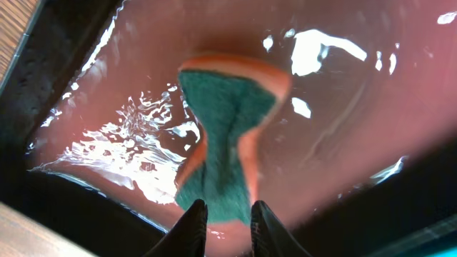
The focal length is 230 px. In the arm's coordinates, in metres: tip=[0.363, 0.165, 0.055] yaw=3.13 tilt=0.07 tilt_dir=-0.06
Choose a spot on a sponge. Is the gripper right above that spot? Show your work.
Sponge: at (230, 175)
Where the gripper would land: (231, 176)
Offset right in the picture ≈ 0.000 m
Offset up in the picture ≈ 0.000 m
Picture right, in the arm's axes = (cos(yaw), sin(yaw)) = (cos(3.13), sin(3.13)) = (-1.000, 0.012)
Picture up, in the arm's axes = (-sin(yaw), cos(yaw)) = (-0.012, -1.000)
Move = offset right × picture right + offset up × picture up = 0.000 × (-1.000, 0.012) + 0.000 × (-0.012, -1.000) = (0.000, 0.000) m
Goal = tip + move = (0.363, 0.165) + (0.000, 0.000) = (0.363, 0.165) m
Distance to move = √(0.000² + 0.000²) = 0.000 m
Lined up (within 0.02 m)? 0.000 < 0.02, so yes
